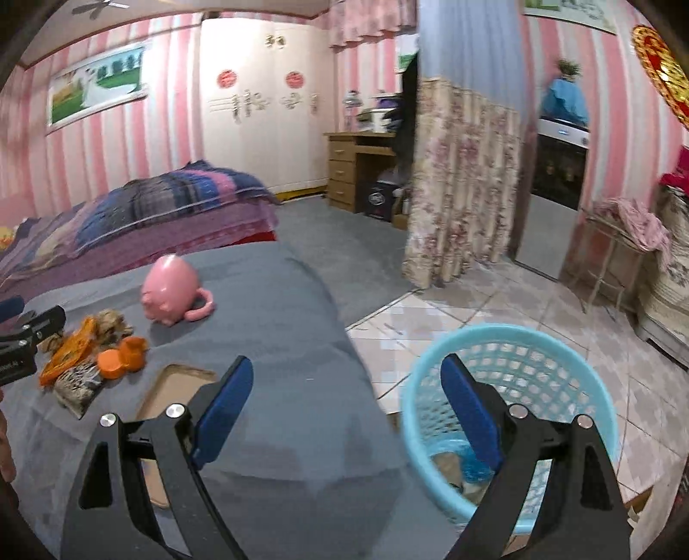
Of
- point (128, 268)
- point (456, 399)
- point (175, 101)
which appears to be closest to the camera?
point (456, 399)

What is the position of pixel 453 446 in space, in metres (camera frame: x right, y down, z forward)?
(0.181, 0.273, 0.357)

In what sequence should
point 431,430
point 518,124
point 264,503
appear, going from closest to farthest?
point 264,503, point 431,430, point 518,124

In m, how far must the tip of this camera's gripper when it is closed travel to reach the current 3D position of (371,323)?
0.953

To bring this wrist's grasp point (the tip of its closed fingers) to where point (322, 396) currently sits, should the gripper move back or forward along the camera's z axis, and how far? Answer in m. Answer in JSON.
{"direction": "forward", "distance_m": 0.093}

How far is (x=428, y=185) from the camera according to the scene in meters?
0.946

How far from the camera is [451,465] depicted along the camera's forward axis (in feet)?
1.030

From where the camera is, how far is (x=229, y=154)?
216.9 centimetres

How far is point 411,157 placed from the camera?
1.499 m

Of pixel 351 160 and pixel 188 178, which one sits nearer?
pixel 188 178

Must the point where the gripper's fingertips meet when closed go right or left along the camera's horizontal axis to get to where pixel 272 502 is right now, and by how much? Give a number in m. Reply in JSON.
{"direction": "left", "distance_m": 0.053}

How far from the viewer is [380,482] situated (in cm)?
15.3

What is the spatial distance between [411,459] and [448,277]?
1195 millimetres

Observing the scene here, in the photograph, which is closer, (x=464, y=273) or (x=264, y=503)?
(x=264, y=503)

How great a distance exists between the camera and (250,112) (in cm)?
209.4

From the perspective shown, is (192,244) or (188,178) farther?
(188,178)

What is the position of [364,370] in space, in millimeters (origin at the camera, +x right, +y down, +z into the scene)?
(21, 94, 277)

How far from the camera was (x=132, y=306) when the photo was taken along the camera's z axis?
0.315 metres

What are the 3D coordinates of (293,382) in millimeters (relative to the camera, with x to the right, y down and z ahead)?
(-48, 93, 234)

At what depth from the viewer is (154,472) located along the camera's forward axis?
13.3 cm

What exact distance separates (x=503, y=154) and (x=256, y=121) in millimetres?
2233

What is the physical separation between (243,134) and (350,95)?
1.089 meters

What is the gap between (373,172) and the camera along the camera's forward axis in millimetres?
2210

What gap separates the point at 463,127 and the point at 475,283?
0.814 metres

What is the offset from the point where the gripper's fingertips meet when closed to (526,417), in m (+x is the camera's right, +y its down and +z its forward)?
(0.055, 0.005, -0.069)

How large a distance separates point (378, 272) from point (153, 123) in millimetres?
2829

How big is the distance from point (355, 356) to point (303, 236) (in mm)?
1654
